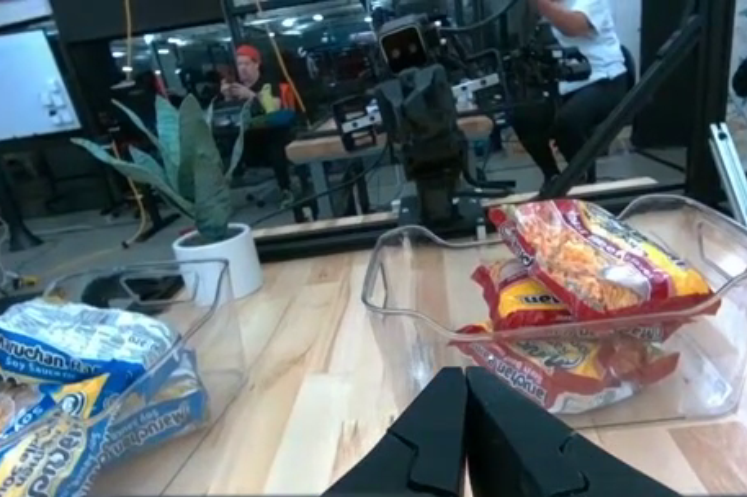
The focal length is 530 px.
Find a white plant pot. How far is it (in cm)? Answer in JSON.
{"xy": [249, 270], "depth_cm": 69.3}
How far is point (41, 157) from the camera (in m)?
4.797
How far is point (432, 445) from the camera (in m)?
0.071
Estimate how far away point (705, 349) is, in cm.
33.7
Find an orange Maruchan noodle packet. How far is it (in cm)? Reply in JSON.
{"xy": [576, 375], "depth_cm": 34.7}
